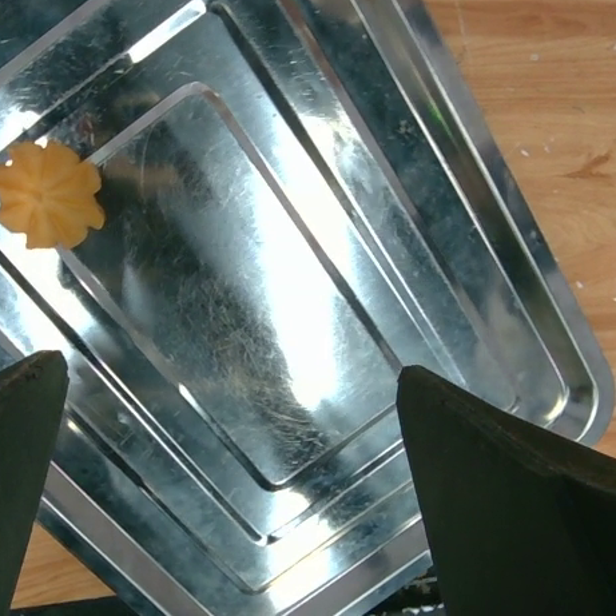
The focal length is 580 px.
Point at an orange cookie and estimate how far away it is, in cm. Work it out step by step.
Position in the image: (47, 185)
Edges: (46, 146), (46, 247)
Size in pixels = 247 − 146 = 101 px
Actual size ≈ 3.9 cm
Depth = focal length × actual size ÷ size in pixels = 580 × 3.9 ÷ 101 = 22.4 cm
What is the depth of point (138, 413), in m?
0.260
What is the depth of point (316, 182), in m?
0.244
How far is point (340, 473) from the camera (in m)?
0.287
